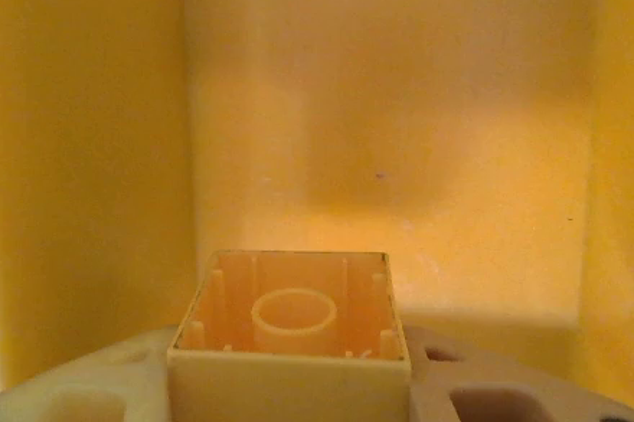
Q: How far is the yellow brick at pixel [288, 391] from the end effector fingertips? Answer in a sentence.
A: Right now, the yellow brick at pixel [288, 391] is 24 millimetres from the gripper tips.
